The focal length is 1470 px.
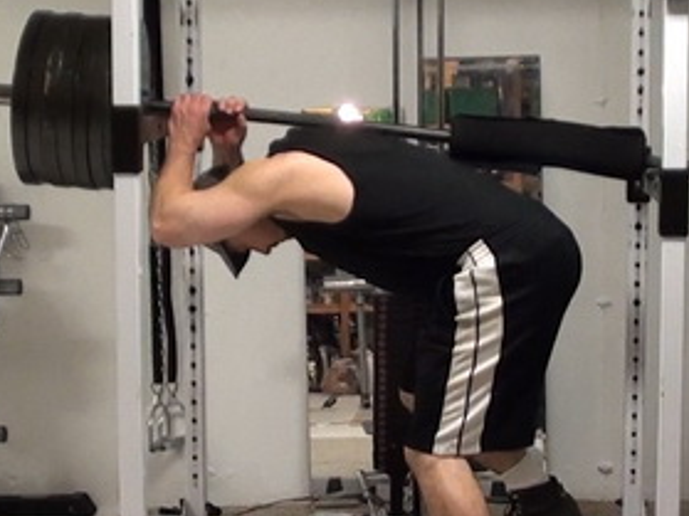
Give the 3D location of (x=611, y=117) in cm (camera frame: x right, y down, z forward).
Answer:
(77, -41, 424)

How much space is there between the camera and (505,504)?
13.7 ft

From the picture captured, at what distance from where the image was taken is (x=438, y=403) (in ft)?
10.2

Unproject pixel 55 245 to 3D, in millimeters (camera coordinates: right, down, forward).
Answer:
(-839, -36, 4343)

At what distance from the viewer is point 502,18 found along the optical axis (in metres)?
4.23

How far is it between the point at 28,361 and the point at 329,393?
0.90m

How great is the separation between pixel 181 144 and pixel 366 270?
1.60 feet

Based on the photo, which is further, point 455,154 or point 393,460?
point 393,460

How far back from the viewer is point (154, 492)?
4.42 meters

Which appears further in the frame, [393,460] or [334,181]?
[393,460]

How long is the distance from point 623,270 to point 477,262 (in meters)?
1.31

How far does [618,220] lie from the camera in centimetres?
425

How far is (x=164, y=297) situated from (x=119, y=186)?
3.44 ft

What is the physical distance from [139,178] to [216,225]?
0.18 m

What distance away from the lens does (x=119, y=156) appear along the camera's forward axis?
2.99 meters

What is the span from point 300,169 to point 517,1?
1.44 m

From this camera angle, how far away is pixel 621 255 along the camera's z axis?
14.0 feet

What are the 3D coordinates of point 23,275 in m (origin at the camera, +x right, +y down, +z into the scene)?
(-0.94, 0.05, 4.36)

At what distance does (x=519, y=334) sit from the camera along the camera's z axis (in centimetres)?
309

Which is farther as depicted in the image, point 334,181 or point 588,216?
point 588,216

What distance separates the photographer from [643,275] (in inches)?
144
